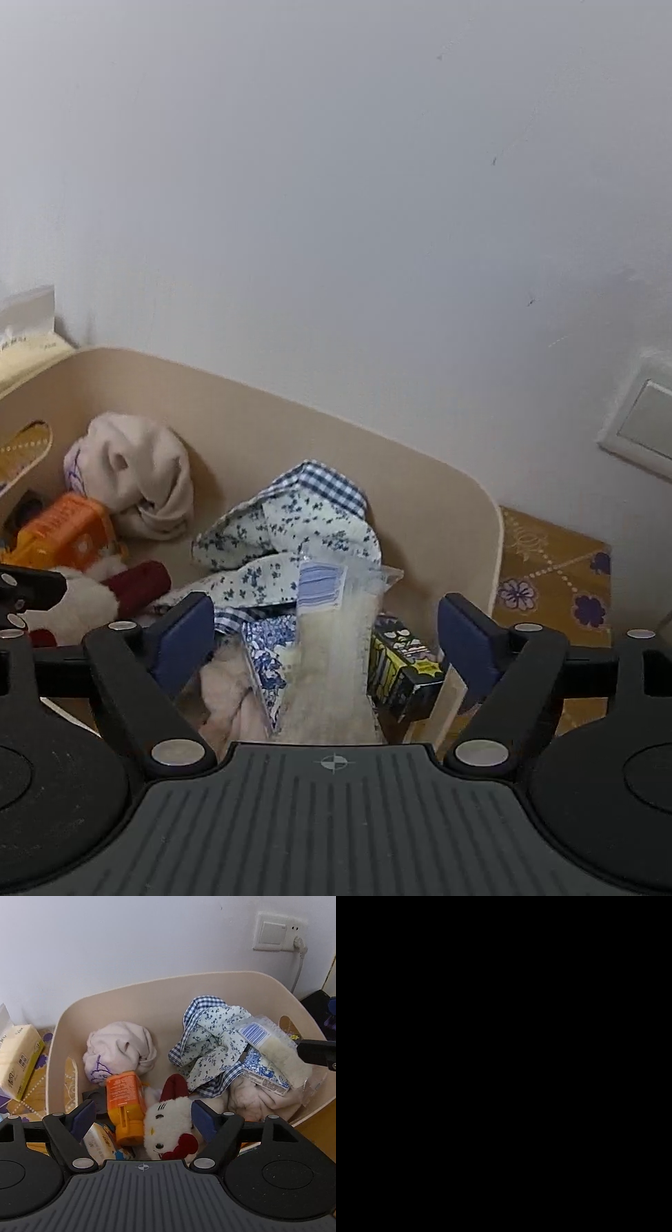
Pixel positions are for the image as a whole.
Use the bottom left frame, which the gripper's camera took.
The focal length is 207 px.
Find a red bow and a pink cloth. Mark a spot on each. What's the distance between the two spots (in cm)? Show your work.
Red bow: pixel (187, 1144), depth ≈ 17.7 cm
Pink cloth: pixel (119, 1050), depth ≈ 23.8 cm
Gap in the image plane ≈ 11.2 cm
Depth gap = 23.8 − 17.7 = 6.1 cm
Straight-line distance = √(gap in the image plane² + depth gap²) = √(11.2² + 6.1²) = 12.8 cm
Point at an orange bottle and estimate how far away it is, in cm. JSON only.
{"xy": [125, 1099], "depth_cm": 22.2}
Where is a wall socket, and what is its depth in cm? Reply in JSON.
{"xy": [279, 933], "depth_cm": 29.9}
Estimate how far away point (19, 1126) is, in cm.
8.0
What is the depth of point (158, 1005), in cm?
26.8
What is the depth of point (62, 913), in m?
0.253
